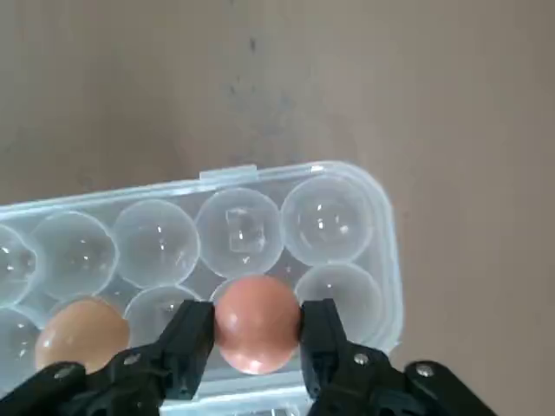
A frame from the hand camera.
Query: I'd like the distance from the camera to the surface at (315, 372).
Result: That's 10.4 centimeters.
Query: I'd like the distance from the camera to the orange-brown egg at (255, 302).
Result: That's 12.8 centimeters.
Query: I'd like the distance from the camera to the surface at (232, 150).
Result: That's 20.9 centimeters.
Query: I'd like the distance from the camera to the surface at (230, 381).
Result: That's 18.1 centimeters.
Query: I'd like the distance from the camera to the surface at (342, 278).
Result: That's 19.0 centimeters.
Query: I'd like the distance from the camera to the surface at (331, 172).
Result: That's 17.5 centimeters.
